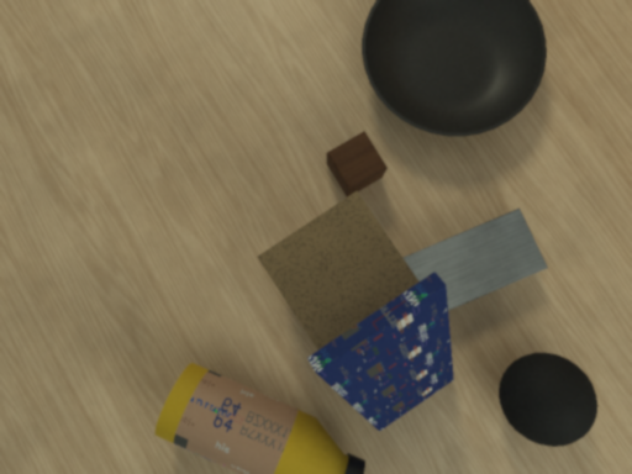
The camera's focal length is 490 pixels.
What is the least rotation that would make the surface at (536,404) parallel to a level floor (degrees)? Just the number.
36
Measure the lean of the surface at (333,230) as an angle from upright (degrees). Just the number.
90
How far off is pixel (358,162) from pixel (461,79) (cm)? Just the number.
13
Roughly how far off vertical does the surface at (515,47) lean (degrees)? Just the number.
52
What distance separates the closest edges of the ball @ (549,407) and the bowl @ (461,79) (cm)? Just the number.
18
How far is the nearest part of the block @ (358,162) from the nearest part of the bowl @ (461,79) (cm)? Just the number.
3
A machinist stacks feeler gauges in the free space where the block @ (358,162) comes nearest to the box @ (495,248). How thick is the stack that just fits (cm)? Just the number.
7
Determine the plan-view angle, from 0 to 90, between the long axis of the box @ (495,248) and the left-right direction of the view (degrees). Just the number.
23
